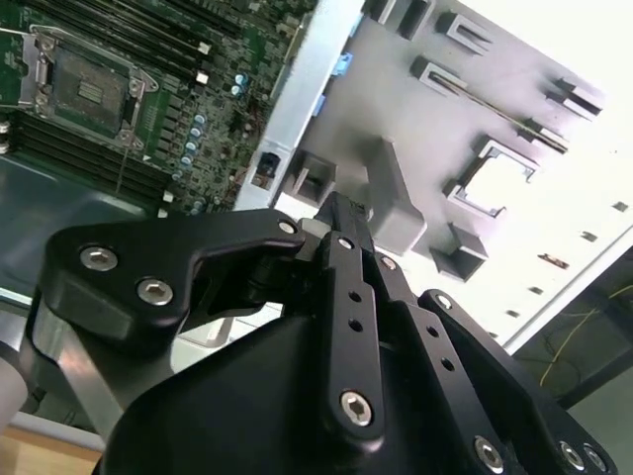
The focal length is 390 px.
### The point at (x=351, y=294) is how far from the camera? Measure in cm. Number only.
9.5

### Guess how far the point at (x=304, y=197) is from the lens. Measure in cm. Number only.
34.4

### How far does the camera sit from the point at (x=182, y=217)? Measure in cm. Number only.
9.4

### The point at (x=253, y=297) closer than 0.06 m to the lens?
no

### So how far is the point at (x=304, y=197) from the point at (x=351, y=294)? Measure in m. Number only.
0.254

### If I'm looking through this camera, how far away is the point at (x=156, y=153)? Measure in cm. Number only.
34.9

